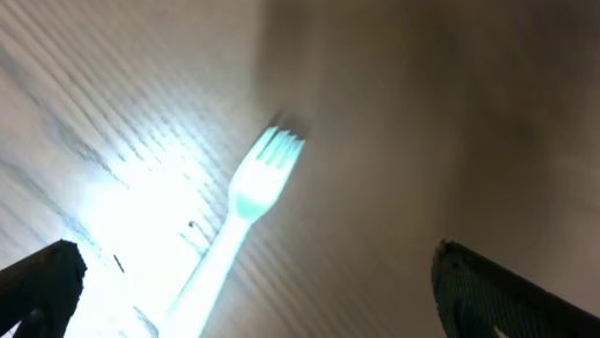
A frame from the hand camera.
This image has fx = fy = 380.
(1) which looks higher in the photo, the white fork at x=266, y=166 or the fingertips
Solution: the white fork at x=266, y=166
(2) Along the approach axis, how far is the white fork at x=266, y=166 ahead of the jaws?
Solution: 11 centimetres
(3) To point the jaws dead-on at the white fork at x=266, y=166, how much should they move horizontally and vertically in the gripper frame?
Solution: right by 1 centimetre and down by 4 centimetres
